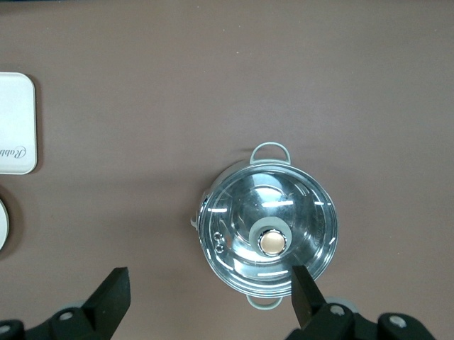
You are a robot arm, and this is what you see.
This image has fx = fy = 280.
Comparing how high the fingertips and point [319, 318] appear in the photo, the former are higher.
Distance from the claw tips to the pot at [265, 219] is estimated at 11 inches.
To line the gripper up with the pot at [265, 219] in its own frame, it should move 3 inches right and 2 inches down.
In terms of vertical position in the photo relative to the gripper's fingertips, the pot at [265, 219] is further up.
